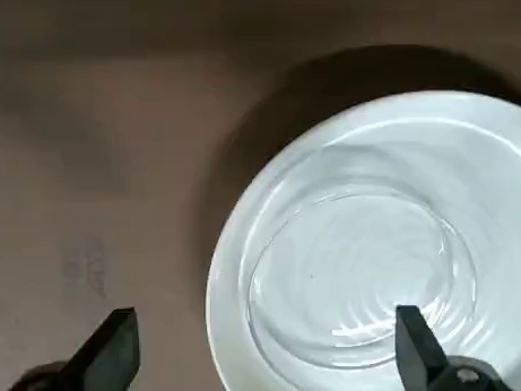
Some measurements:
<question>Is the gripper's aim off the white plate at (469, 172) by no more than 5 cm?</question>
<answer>nope</answer>
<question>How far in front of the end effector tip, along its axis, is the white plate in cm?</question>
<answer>Still 4.5 cm.</answer>
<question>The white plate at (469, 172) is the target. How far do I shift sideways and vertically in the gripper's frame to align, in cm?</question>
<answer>It's 8.7 cm right and 4.3 cm up.</answer>
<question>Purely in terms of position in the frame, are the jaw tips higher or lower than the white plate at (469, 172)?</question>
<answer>In the frame, the jaw tips appear lower than the white plate at (469, 172).</answer>
